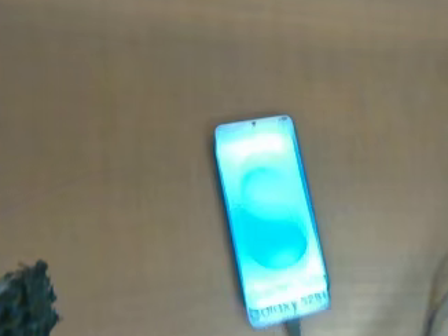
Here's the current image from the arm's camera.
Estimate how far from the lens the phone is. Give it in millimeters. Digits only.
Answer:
378
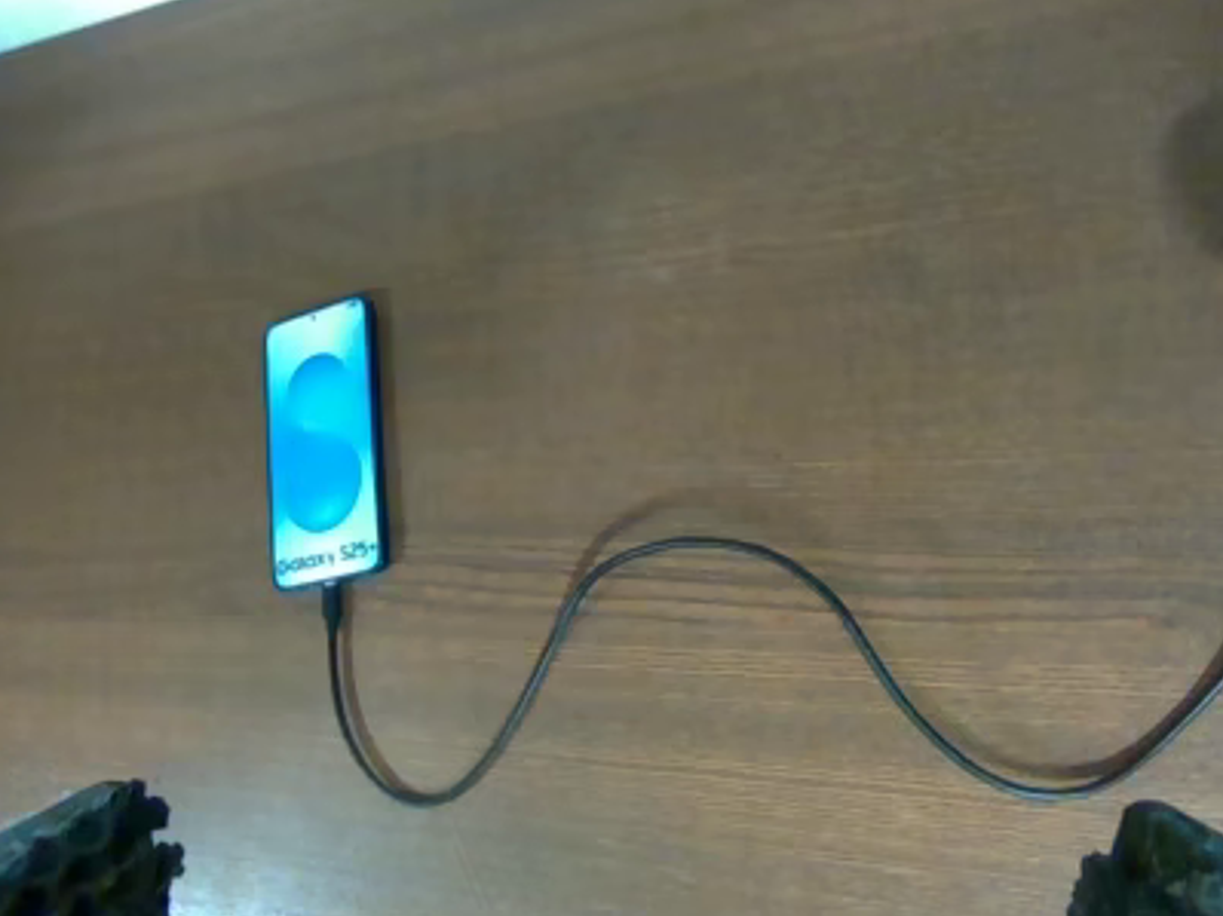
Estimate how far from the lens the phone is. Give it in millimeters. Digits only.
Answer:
562
